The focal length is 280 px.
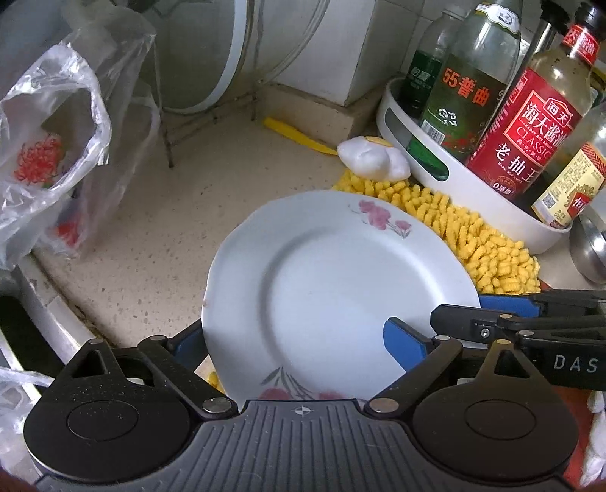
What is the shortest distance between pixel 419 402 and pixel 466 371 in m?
0.04

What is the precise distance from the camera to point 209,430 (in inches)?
1.94

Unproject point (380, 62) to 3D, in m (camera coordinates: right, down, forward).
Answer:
(0.083, -0.219, 0.253)

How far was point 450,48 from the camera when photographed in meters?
0.17

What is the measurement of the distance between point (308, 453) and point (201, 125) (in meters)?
0.31

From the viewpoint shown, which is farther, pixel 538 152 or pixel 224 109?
pixel 224 109

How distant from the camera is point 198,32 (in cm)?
21.0

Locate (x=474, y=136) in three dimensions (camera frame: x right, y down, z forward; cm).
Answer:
(14.8, -10.6, 20.0)

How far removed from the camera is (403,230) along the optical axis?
0.597 feet

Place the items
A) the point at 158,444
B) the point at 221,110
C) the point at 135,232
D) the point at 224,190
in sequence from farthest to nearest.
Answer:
the point at 221,110 > the point at 224,190 > the point at 135,232 > the point at 158,444

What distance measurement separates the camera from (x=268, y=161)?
0.25 meters

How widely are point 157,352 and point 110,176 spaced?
0.435ft

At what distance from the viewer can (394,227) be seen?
18.2cm

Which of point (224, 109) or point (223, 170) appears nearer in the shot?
point (223, 170)

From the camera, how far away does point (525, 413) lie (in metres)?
0.04

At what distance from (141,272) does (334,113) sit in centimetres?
22.5

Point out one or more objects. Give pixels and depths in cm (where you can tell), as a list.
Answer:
- shaggy yellow mat (485, 242): 20.5 cm
- speckled counter (171, 235): 19.2 cm
- red-label soy sauce bottle (530, 125): 14.7 cm
- plate (333, 288): 16.5 cm
- white tub (455, 182): 21.2 cm
- crumpled plastic bag (49, 151)

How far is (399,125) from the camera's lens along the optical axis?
0.788 ft
